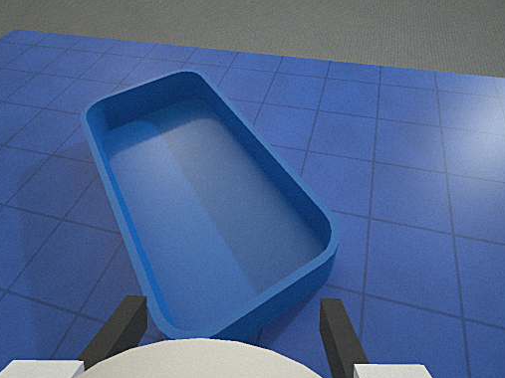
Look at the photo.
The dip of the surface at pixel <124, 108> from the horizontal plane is 90 degrees.
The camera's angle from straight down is 37 degrees.
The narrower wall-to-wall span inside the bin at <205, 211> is 9.9 cm.
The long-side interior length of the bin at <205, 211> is 20.9 cm.
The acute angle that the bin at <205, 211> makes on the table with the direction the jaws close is 58 degrees.
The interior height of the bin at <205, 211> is 3.1 cm.
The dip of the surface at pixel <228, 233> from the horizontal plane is 0 degrees.
